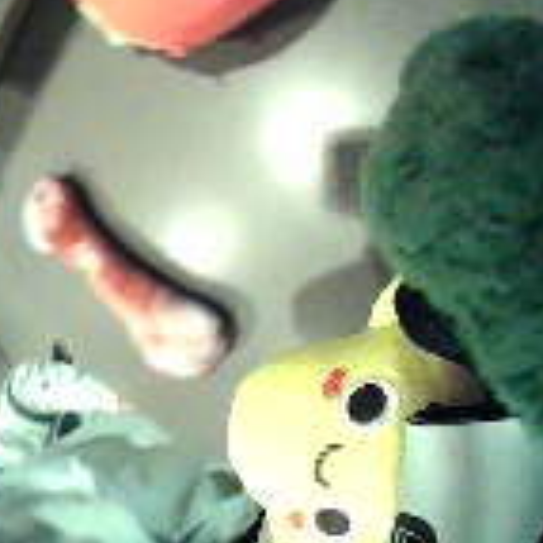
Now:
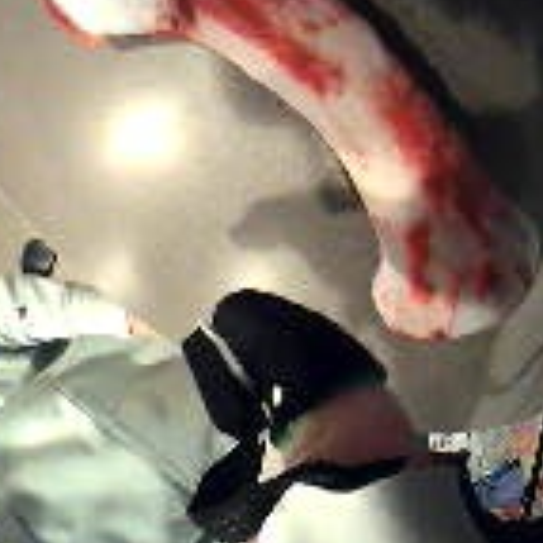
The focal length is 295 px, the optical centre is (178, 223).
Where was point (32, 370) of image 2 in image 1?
[51, 436]
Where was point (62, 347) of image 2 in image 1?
[76, 421]
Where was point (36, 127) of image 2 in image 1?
[37, 268]
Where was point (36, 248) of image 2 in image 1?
[62, 343]
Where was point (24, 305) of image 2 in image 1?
[48, 379]
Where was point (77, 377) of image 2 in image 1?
[79, 438]
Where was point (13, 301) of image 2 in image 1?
[40, 376]
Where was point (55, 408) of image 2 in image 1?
[57, 456]
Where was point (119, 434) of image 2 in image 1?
[98, 480]
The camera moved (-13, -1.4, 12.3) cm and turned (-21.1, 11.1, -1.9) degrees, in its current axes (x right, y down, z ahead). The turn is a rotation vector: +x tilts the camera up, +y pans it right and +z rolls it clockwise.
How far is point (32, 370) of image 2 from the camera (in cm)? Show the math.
Match in image 1: (51, 436)
Lens distortion: too large to triangulate
Depth by eye ~ 38.5 cm
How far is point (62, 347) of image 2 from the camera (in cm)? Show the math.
Match in image 1: (76, 421)
Lens distortion: too large to triangulate
Depth by eye ~ 42.3 cm
